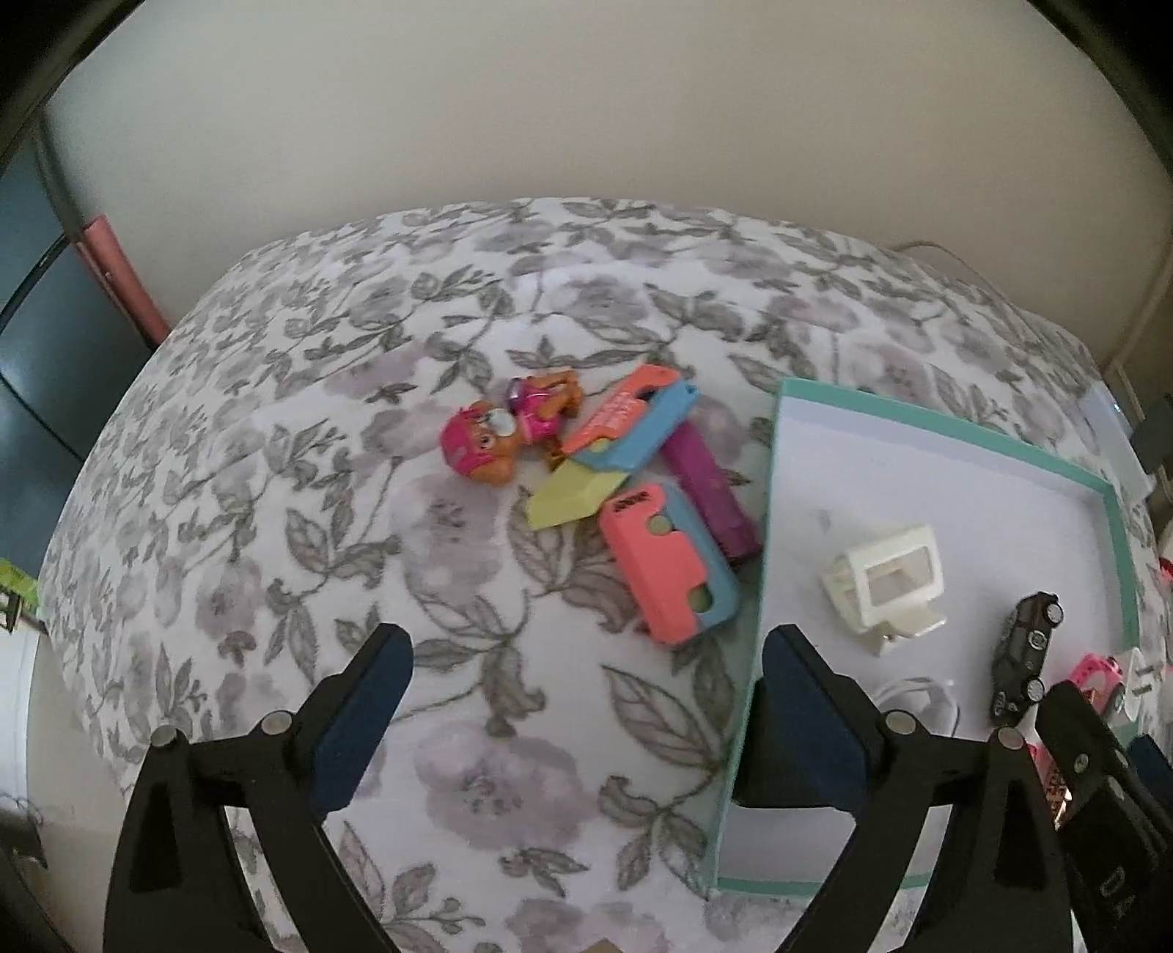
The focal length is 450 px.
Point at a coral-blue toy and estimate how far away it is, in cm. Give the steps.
Location: (670, 565)
Edges: (625, 581), (712, 538)
Span in pixels = √((712 - 625)² + (581 - 538)²) = 97 px
Physical span ≈ 4.2 cm
Depth = focal length × physical span / span in pixels = 450 × 4.2 / 97 = 19.5 cm
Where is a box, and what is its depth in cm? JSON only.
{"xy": [952, 448], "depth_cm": 20.0}
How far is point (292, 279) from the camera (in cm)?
42.1
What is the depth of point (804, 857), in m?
0.13
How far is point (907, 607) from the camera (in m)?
0.15
